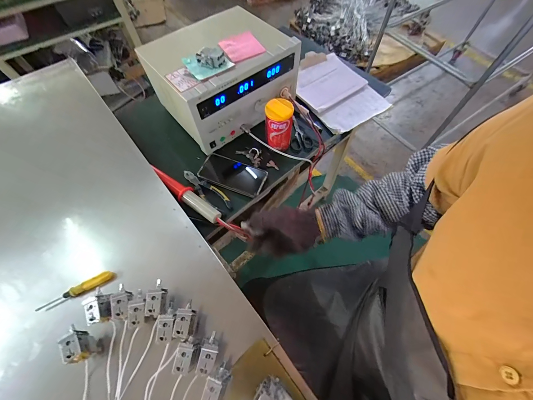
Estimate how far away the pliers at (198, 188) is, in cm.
58.7
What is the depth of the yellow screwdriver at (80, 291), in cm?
43.0
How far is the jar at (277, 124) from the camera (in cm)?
59.3
